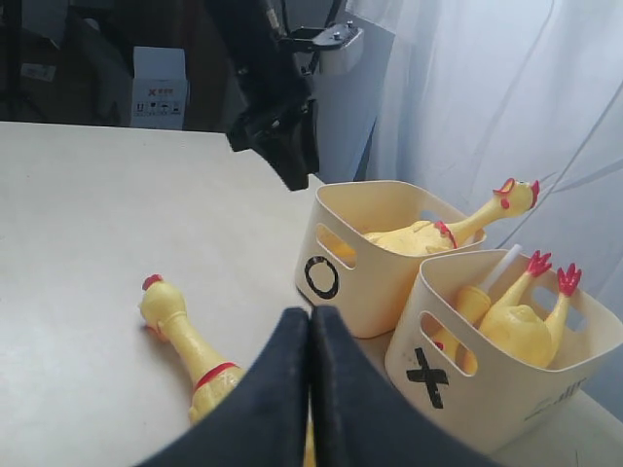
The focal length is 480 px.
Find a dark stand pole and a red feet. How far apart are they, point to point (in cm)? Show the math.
Dark stand pole: at (16, 97), depth: about 171.4 cm
Red feet: at (568, 279), depth: about 62.9 cm
Offset in the image plane: about 146.3 cm
Depth offset = 171.4 - 62.9 = 108.5 cm
Distance = sqrt(offset in the image plane^2 + depth offset^2) = sqrt(146.3^2 + 108.5^2) = 182.1 cm
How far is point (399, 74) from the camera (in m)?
1.168
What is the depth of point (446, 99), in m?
1.010
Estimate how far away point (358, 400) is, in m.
0.076
